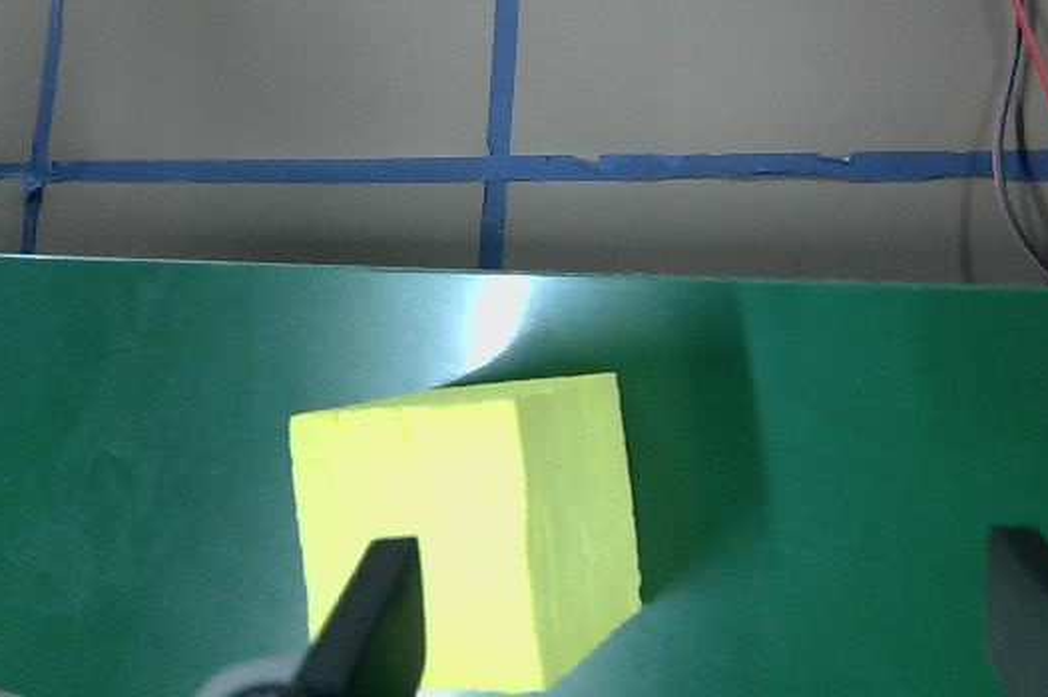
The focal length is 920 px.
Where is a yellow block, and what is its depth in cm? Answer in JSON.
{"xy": [467, 530], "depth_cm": 20.4}
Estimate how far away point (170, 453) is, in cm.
30.3
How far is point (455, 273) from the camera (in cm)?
27.6
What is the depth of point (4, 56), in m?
0.453
